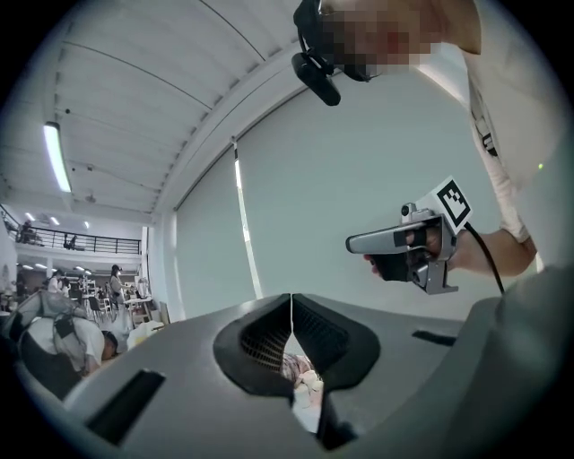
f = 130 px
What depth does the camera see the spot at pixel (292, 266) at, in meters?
The spot at pixel (292, 266) sits about 0.777 m away.
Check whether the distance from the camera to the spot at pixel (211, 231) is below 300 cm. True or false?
True
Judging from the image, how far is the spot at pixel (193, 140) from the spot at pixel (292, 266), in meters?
My estimate is 1.706 m.
